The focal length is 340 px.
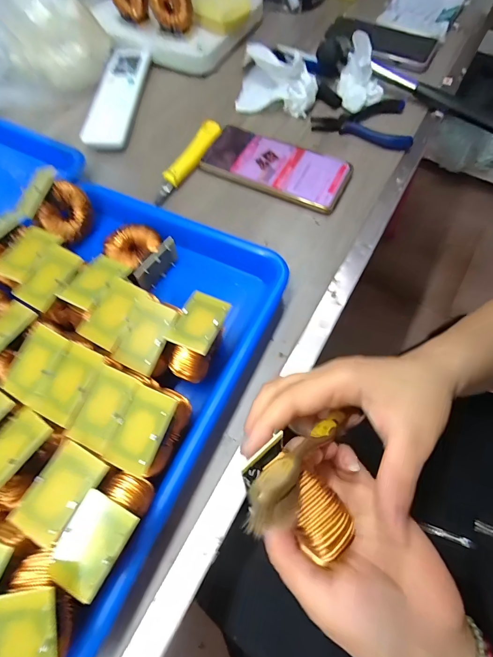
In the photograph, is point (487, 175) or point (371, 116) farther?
point (487, 175)

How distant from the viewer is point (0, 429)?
0.706 ft

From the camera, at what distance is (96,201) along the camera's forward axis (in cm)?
34.7

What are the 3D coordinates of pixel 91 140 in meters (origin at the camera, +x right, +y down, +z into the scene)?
(-0.178, -0.216, 0.392)

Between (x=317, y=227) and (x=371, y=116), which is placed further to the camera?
(x=371, y=116)

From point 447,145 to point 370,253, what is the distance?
3.632 feet

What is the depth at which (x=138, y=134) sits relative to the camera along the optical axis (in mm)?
422

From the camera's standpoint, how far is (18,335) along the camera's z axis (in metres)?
0.242

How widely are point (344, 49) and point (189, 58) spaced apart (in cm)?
20.5

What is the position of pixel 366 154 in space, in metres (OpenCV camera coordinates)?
(0.143, -0.208, 0.409)

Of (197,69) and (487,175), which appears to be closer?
(197,69)

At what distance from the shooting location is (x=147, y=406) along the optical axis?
0.217 m

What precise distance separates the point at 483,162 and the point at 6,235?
145.3 centimetres

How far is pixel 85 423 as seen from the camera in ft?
0.710

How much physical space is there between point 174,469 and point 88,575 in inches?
3.01

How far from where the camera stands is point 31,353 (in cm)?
23.2

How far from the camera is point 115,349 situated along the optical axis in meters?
0.244

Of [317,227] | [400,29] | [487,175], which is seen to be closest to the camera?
[317,227]

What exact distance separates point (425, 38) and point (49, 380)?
0.656 metres

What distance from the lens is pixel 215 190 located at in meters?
0.385

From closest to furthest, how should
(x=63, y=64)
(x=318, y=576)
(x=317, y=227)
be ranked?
1. (x=318, y=576)
2. (x=317, y=227)
3. (x=63, y=64)

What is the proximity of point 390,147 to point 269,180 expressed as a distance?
0.159 metres

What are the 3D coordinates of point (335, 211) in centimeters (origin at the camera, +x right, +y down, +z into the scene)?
(9.5, -12.5, 36.4)
